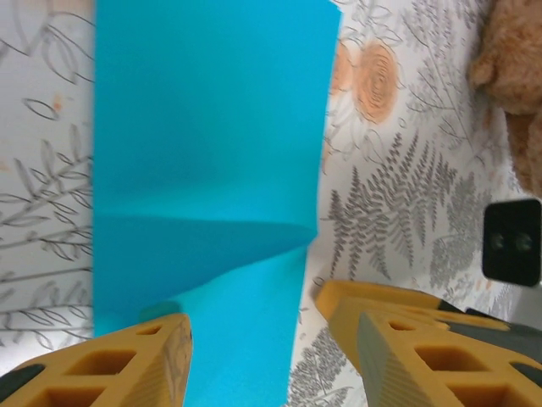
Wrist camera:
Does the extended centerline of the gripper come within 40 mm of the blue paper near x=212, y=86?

no

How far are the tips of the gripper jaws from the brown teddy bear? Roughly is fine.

I'd put it at 238 mm.

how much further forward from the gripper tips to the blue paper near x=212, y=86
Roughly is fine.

51 mm ahead.

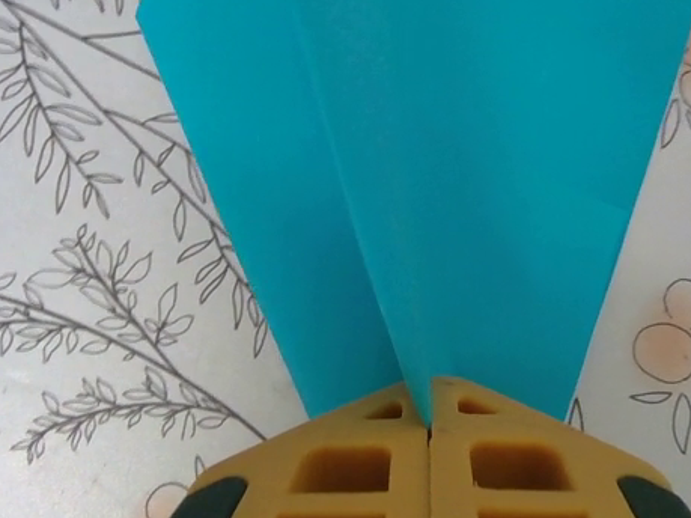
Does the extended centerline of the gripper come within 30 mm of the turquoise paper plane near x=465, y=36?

no

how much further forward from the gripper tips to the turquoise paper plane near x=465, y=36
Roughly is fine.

45 mm ahead.

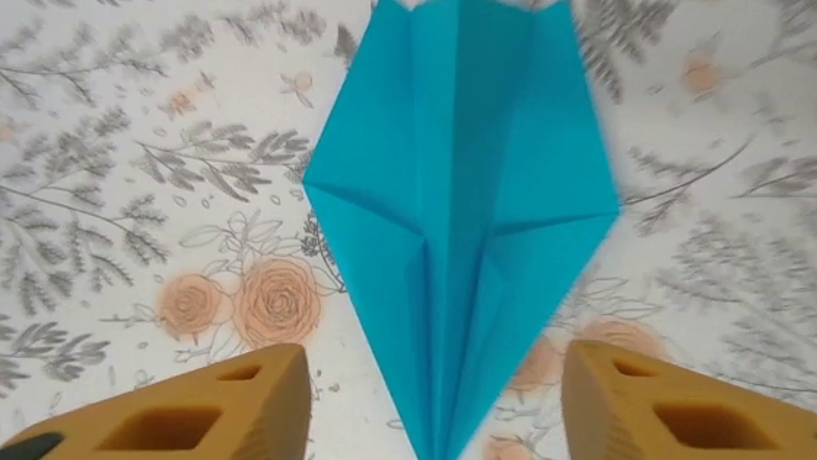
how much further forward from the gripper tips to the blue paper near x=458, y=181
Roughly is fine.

127 mm ahead.

